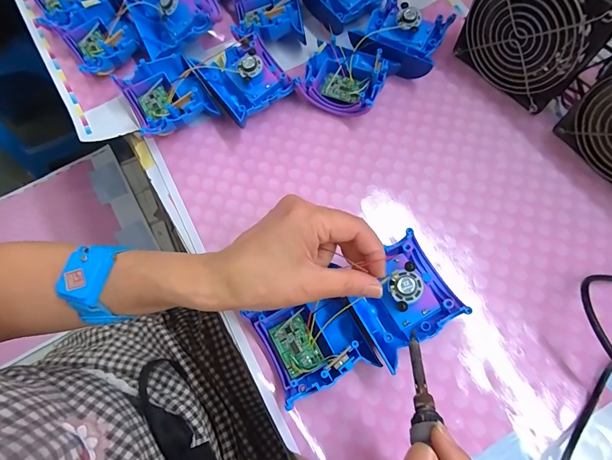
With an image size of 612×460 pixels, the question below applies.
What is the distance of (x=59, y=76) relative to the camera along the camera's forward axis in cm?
41.7

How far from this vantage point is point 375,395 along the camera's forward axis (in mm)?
291

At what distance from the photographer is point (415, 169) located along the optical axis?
14.31 inches

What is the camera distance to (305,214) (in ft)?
0.74

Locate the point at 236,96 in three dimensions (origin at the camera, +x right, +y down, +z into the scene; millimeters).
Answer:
(-75, -144, 386)

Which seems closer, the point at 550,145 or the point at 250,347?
the point at 250,347

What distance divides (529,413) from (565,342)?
0.221 feet

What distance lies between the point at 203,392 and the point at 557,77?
1.656 feet

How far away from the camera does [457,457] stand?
191 millimetres

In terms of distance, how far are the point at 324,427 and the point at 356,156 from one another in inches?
9.85

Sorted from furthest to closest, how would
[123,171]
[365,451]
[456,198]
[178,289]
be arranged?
[123,171]
[456,198]
[365,451]
[178,289]

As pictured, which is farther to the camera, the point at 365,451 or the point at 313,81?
the point at 313,81

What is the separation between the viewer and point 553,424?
27.9 cm

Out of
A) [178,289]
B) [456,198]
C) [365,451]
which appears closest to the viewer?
[178,289]

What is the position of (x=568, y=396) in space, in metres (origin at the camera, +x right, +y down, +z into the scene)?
(0.209, 0.132, 0.284)

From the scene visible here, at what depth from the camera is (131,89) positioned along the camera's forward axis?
1.226 feet

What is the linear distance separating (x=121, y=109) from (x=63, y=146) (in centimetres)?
86.5

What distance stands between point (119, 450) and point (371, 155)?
13.67 inches

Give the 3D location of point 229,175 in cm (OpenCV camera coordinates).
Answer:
(-7.8, -5.6, 36.5)

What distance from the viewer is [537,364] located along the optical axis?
293 mm

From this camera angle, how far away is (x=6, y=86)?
1.14m

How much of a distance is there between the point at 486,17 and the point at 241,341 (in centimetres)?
38.6
